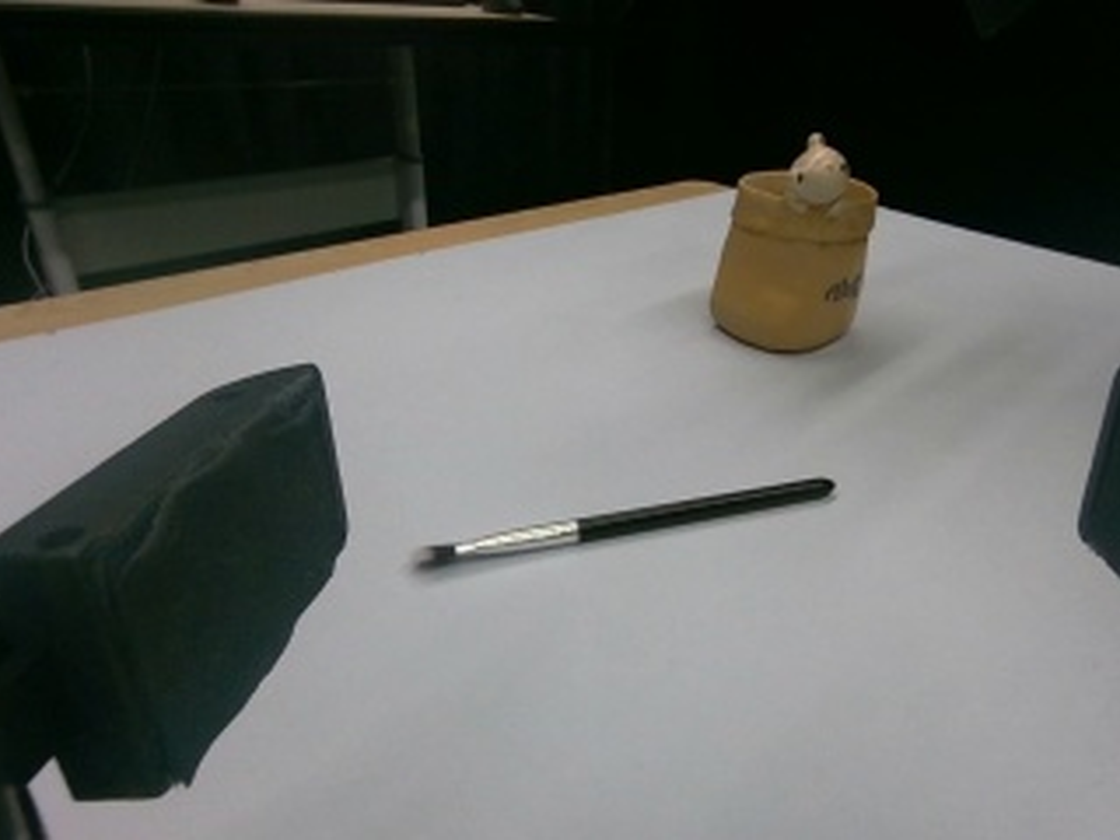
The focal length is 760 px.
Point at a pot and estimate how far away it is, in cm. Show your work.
Pixel: (792, 264)
Edges: (771, 352), (822, 141)
Span in pixels = √((822 − 771)² + (352 − 141)²) = 217 px
True span ≈ 10.6 cm
Depth = focal length × true span / span in pixels = 760 × 10.6 / 217 = 37.1 cm
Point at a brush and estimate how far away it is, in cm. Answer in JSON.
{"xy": [624, 523], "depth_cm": 26.2}
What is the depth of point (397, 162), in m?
1.780
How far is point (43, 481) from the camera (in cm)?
26.2
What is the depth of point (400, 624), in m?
0.220
